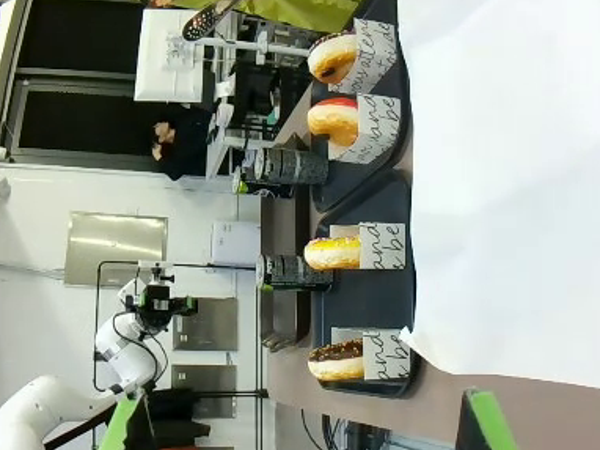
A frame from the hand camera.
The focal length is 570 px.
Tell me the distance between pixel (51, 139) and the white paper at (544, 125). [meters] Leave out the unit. 4.28
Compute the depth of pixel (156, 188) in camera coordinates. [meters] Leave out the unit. 4.20
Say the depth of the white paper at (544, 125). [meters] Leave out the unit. 0.39
